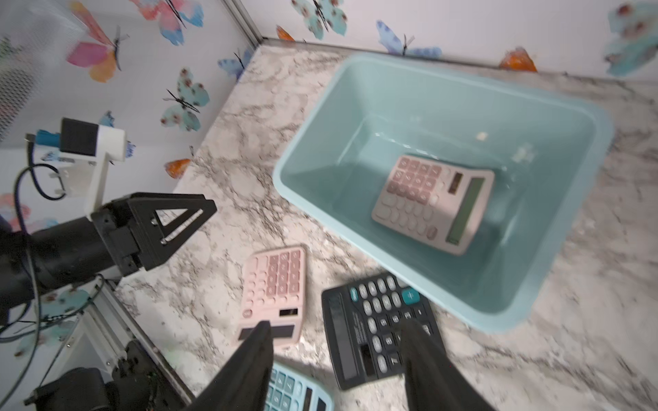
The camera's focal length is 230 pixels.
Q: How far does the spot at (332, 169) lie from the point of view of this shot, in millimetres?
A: 373 millimetres
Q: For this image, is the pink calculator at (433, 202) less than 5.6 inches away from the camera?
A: No
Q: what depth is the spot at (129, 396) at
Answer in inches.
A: 15.2 inches
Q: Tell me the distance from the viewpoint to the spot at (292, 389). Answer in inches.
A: 13.1 inches
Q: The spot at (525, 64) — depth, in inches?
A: 14.6 inches
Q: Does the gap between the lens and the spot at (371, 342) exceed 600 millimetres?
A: No
